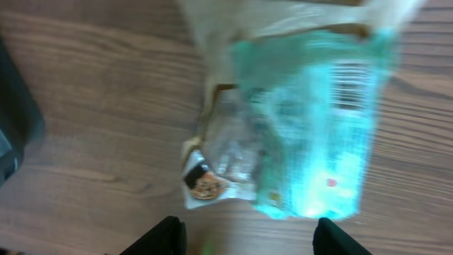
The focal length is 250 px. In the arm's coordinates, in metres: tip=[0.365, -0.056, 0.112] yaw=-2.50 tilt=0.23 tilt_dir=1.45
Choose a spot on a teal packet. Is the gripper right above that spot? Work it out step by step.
Teal packet: at (312, 74)
Where the gripper would land: (260, 140)
Offset right in the image ≈ 0.022 m
Offset up in the image ≈ 0.038 m
Image right, in the arm's axes = (cos(yaw), sin(yaw)) = (cos(-2.50), sin(-2.50)) = (-0.801, -0.598)
Image up, in the arm's axes = (-sin(yaw), cos(yaw)) = (0.598, -0.801)
Move = offset right × image right + offset up × image up = 0.022 × (-0.801, -0.598) + 0.038 × (0.598, -0.801) = (0.005, -0.044) m
Goal = tip + move = (0.365, -0.056) + (0.005, -0.044) = (0.370, -0.100) m
Length of the move = √(0.005² + (-0.044)²) = 0.044 m
Lined up (within 0.02 m)? 0.044 ≥ 0.02, so no
